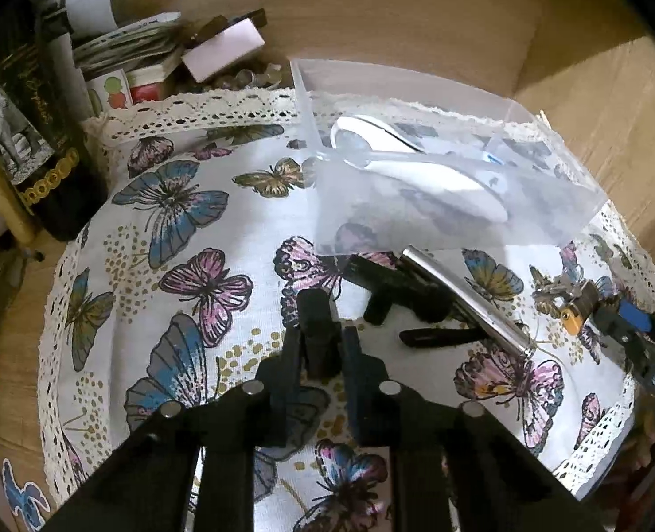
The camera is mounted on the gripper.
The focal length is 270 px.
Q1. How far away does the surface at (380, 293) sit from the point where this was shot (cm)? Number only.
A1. 13.5

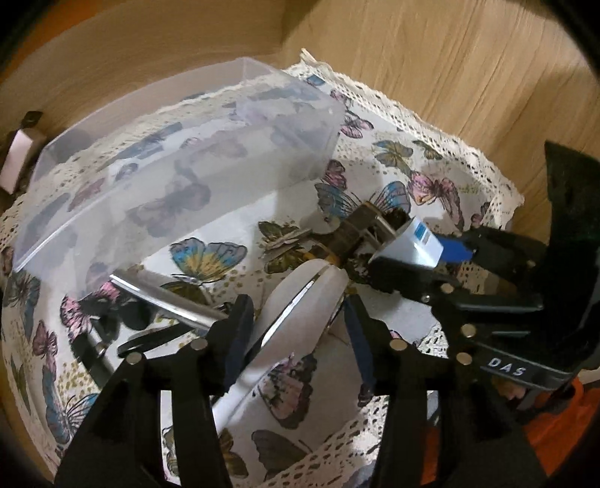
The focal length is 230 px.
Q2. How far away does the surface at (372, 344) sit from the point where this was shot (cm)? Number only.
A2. 7.8

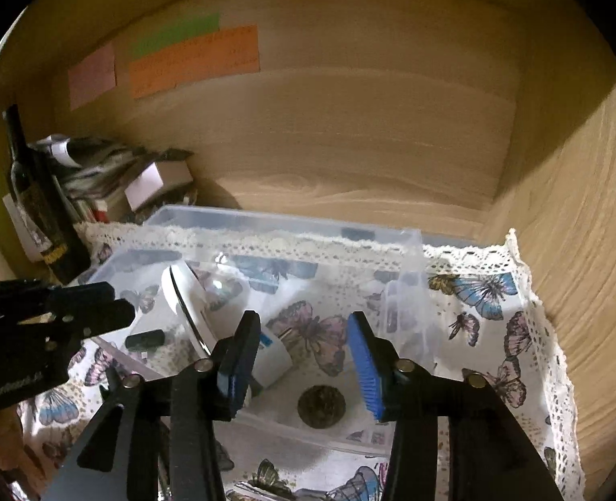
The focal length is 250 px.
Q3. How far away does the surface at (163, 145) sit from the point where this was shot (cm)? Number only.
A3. 28.3

